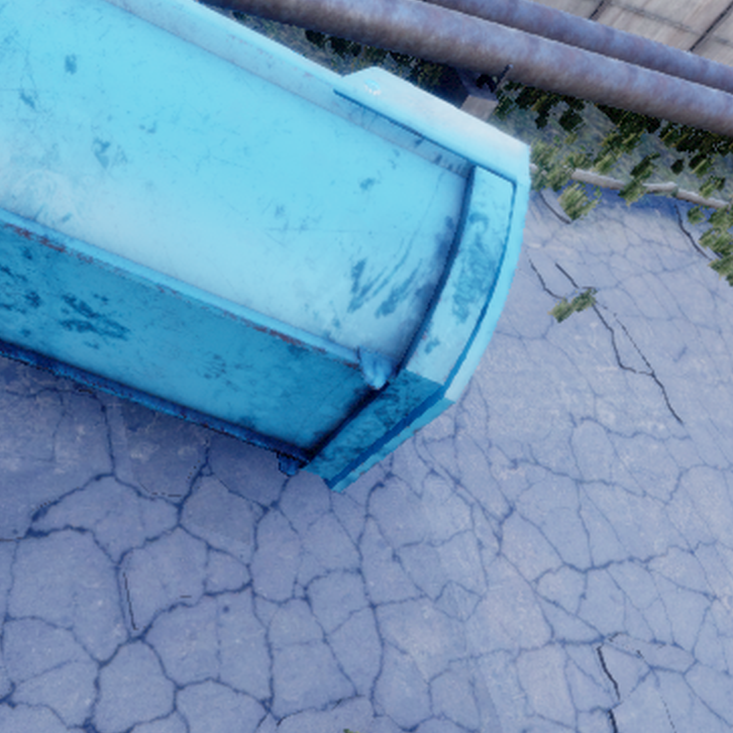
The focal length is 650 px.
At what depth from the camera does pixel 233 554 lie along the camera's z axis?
495cm

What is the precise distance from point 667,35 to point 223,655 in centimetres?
1501

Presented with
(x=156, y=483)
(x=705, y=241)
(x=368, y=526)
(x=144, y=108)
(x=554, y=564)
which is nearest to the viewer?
(x=144, y=108)

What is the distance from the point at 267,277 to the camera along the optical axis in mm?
3739

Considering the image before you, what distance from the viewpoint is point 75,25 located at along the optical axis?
344cm

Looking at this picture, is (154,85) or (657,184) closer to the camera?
(154,85)

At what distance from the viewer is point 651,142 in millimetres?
13687

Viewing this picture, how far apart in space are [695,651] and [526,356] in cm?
366

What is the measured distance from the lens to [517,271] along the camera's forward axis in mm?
9195

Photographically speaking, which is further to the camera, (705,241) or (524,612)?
(705,241)

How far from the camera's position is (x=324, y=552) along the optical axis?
536 centimetres

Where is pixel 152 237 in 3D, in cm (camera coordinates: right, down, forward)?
(-118, -68, 355)

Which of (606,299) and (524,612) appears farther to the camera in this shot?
(606,299)

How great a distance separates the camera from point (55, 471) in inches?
182

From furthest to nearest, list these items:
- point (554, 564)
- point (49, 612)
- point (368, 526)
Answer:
point (554, 564) → point (368, 526) → point (49, 612)

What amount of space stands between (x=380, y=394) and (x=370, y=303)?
605 mm

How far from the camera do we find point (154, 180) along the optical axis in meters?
3.49

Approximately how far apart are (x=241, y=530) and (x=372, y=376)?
6.65 ft

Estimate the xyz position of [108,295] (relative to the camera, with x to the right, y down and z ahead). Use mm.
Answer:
(-1567, -411, 3818)

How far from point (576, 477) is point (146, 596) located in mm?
4970

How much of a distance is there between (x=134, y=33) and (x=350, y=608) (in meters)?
4.22

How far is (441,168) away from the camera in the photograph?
4193 mm

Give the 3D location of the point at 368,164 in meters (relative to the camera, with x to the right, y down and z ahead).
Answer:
(-0.03, -1.11, 3.95)
